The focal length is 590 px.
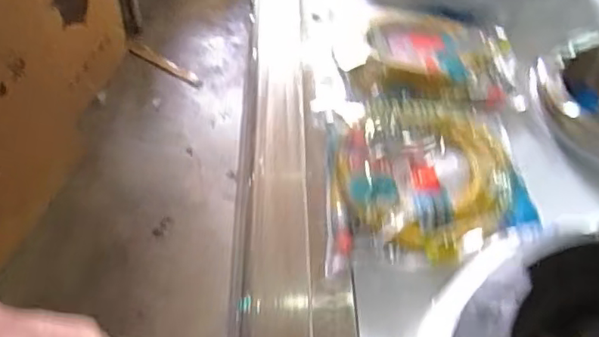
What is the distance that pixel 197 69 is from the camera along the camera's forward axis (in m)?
2.34

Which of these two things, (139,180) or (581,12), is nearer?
(581,12)

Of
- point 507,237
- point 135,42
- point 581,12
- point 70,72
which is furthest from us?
point 135,42

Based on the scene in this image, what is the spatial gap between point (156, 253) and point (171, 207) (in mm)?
142

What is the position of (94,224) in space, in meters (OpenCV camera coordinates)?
(-0.608, 0.165, 1.737)

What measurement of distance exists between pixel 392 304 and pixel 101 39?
1852 millimetres

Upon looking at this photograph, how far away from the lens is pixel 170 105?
211.7 cm

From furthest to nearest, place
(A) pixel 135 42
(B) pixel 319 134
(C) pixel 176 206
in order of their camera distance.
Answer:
(A) pixel 135 42, (C) pixel 176 206, (B) pixel 319 134

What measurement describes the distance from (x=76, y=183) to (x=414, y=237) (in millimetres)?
1435

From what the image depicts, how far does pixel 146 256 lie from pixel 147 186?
10.42 inches

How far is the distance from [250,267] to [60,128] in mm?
932

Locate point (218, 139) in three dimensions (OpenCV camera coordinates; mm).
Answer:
(-276, -99, 1989)

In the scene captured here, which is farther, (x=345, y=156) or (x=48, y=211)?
(x=48, y=211)

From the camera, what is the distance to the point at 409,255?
652 mm

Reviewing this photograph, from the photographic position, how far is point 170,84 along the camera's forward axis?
2179mm

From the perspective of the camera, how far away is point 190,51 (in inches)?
93.27

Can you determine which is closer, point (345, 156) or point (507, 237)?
point (507, 237)

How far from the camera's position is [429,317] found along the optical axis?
2.001 ft

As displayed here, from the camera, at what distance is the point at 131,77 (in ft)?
7.19

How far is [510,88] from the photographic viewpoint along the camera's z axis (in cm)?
86.5

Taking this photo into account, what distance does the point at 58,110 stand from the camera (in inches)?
71.49

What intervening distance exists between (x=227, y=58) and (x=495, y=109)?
169.0cm

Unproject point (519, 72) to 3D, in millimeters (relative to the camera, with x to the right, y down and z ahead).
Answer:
(344, -151, 916)
